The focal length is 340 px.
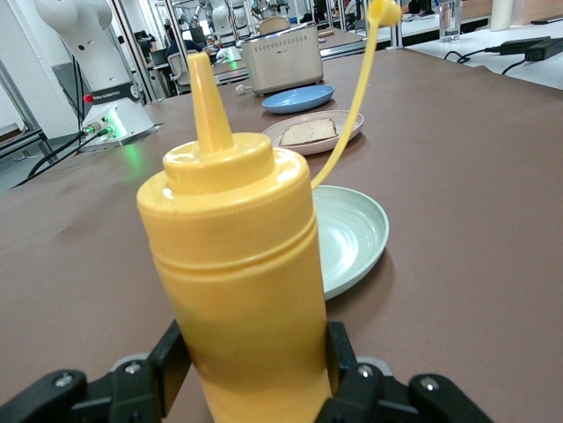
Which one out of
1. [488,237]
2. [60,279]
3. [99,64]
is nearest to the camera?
[488,237]

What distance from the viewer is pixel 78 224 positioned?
535mm

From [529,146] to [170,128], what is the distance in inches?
35.60

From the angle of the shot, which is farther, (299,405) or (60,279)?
(60,279)

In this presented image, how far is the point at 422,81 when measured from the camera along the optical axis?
0.874m

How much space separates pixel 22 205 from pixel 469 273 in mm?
792

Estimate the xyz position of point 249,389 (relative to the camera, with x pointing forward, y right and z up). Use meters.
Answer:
(0.115, -0.012, -0.060)

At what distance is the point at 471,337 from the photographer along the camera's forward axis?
0.745 feet

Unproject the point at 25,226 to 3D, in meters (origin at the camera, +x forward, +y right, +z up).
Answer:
(0.579, -0.443, -0.022)

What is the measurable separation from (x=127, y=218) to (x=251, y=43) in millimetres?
797

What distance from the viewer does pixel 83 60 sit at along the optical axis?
0.916 metres

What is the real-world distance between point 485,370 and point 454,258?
0.358 feet

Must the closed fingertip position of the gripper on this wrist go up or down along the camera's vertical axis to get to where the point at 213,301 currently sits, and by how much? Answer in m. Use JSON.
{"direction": "up", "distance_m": 0.034}

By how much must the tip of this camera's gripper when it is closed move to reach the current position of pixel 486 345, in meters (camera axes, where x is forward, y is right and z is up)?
(0.056, 0.143, -0.026)

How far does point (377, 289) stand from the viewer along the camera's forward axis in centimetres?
28.3

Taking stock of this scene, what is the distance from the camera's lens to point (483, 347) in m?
0.219

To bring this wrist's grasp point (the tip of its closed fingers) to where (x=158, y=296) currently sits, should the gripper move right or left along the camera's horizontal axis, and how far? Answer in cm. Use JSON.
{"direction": "left", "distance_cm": 11.3}

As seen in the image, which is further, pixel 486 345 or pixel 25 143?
pixel 25 143

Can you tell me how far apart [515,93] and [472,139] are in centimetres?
24.1

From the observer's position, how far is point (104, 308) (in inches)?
13.26

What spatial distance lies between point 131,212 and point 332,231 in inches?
13.34

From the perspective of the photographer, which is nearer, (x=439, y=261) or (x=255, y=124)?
(x=439, y=261)

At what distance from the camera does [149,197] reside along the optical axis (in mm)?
97

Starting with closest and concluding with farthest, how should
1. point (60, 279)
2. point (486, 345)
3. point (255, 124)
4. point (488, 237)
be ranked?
point (486, 345), point (488, 237), point (60, 279), point (255, 124)

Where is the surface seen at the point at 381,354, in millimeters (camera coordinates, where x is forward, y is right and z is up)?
(230, 66, -96)

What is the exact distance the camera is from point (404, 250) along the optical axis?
1.046 ft

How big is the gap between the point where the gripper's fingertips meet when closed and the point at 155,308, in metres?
0.194
